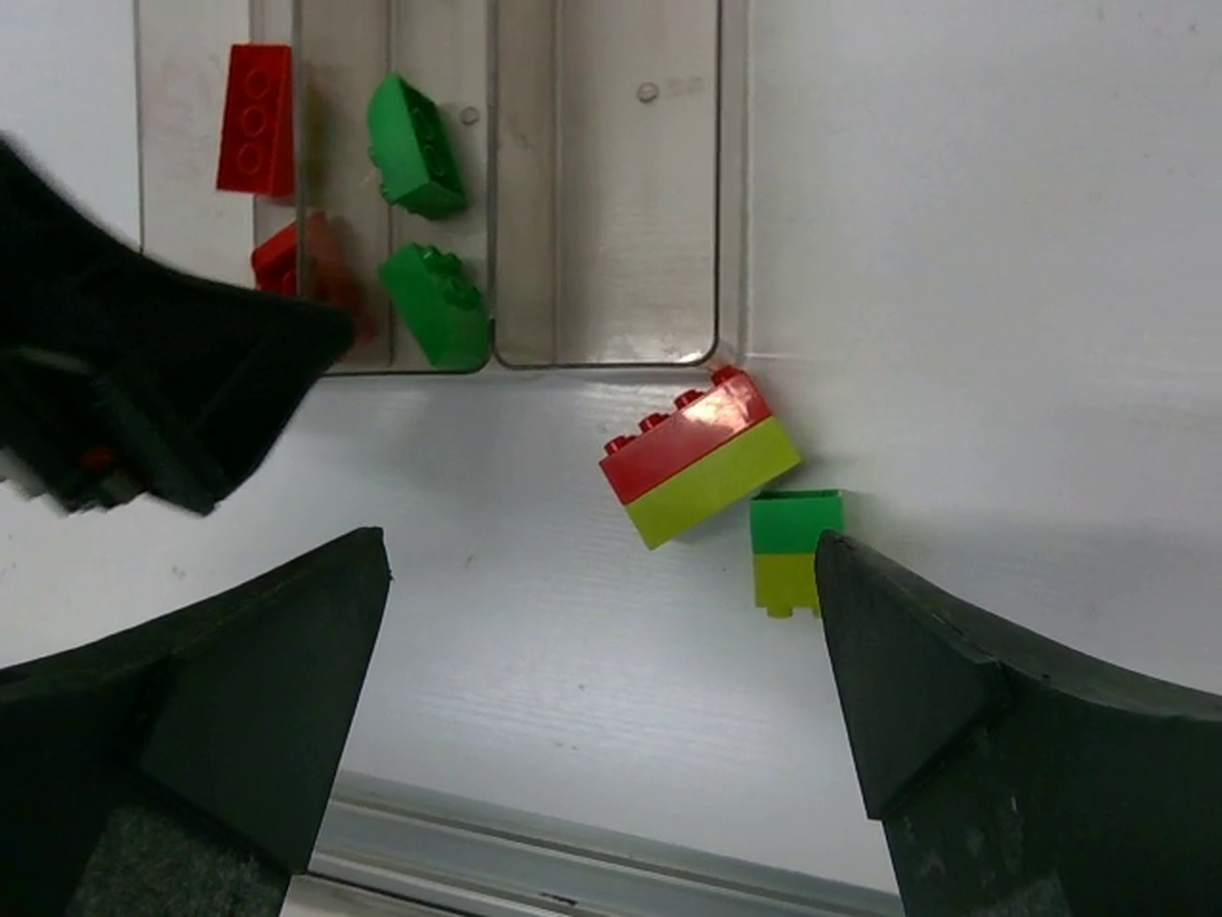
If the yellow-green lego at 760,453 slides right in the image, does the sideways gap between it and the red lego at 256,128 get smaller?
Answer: no
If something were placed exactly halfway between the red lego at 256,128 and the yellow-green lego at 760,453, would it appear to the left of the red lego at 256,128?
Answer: no
